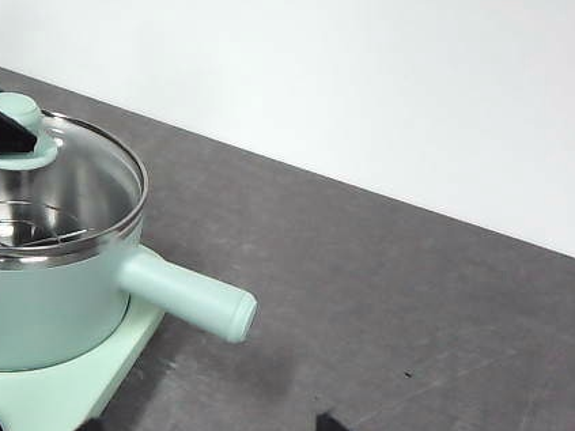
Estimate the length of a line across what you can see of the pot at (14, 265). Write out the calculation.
Physical span: about 14.4 cm
Edge pixels: (43, 115), (74, 357)
Span in the image = sqrt((74 - 43)^2 + (357 - 115)^2) = 244 px
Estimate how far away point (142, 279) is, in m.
0.362
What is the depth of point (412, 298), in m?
0.591
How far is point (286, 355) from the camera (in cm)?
50.0
